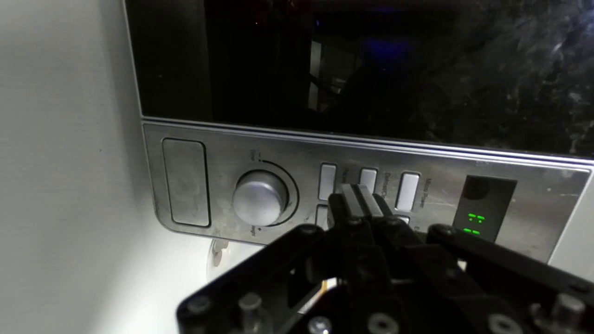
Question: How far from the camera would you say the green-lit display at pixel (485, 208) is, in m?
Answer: about 0.179 metres

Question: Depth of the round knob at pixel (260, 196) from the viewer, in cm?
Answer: about 19.4 centimetres

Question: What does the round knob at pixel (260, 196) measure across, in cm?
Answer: about 3.1 centimetres

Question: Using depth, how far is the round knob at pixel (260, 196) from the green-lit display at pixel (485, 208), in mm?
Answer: about 121 millimetres

